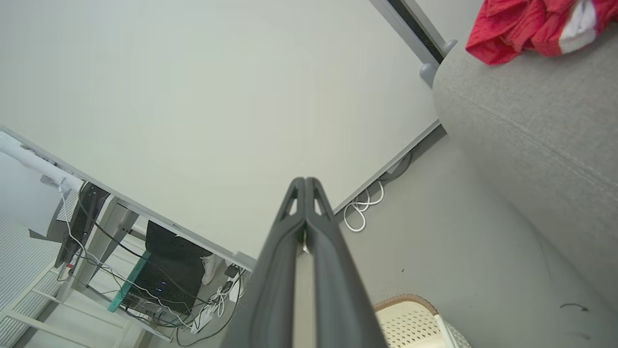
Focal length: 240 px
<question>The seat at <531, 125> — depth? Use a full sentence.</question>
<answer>The depth at the seat at <531, 125> is 21.7 cm.</answer>
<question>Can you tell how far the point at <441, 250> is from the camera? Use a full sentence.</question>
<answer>The depth of the point at <441, 250> is 57.1 cm.</answer>
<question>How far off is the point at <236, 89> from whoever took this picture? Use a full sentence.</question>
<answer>Measured from the camera, the point at <236, 89> is 66.0 cm away.</answer>
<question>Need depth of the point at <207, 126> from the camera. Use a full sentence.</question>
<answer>The point at <207, 126> has a depth from the camera of 71.3 cm.</answer>
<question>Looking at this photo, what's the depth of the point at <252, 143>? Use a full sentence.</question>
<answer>The point at <252, 143> appears at a camera distance of 74.8 cm.</answer>
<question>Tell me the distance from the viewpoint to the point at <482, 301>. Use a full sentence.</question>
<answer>The point at <482, 301> lies at roughly 44.6 cm from the camera.</answer>
